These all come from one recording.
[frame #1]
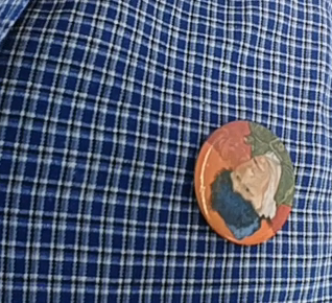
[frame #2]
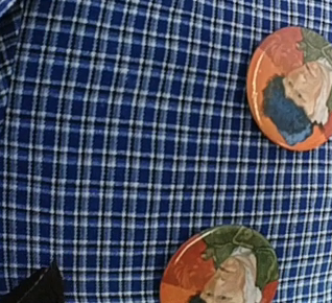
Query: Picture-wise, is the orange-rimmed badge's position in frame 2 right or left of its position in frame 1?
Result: right
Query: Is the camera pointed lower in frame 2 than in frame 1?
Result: yes
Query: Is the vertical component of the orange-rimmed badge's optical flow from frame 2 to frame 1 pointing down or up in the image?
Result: down
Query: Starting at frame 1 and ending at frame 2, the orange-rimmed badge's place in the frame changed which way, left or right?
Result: right
